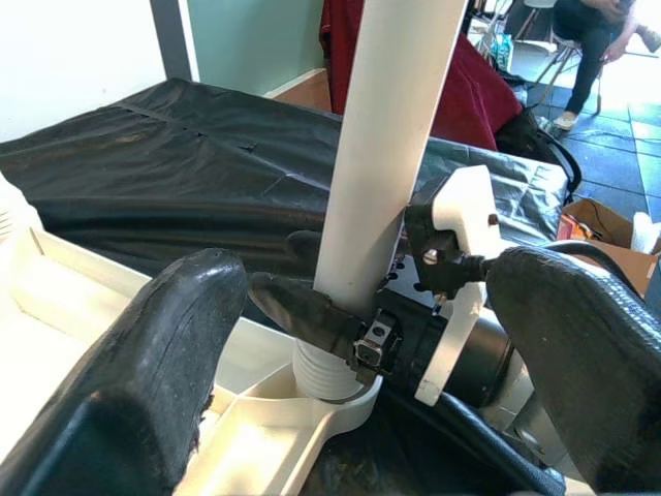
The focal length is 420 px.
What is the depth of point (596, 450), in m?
0.066
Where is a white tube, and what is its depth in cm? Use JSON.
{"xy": [407, 38], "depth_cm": 15.9}
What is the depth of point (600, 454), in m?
0.065
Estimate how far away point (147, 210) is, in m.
0.470
